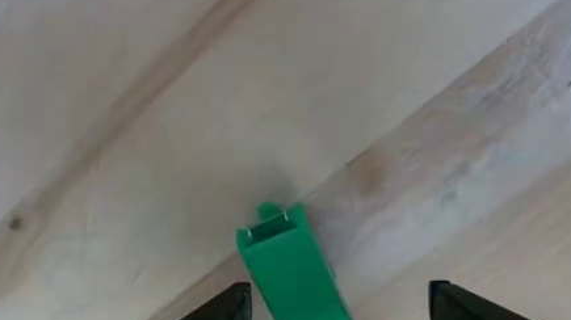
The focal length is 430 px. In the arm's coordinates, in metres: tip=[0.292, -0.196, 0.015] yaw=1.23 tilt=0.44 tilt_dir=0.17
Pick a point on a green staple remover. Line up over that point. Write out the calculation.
Green staple remover: pixel (296, 282)
Where the gripper would land: (338, 292)
Error right in the picture: about -0.011 m
Error up in the picture: about 0.004 m
Picture right, in the arm's axes = (cos(yaw), sin(yaw)) = (cos(1.23), sin(1.23)) = (0.334, 0.942)
Picture up, in the arm's axes = (-sin(yaw), cos(yaw)) = (-0.942, 0.334)
Move = error right * picture right + error up * picture up = -0.011 * (0.334, 0.942) + 0.004 * (-0.942, 0.334) = (-0.007, -0.009) m
Goal = tip + move = (0.292, -0.196) + (-0.007, -0.009) = (0.285, -0.205) m
Distance to move = sqrt((-0.007)^2 + (-0.009)^2) = 0.011 m
Lined up before the move (within 0.02 m)? 0.011 < 0.02, so yes
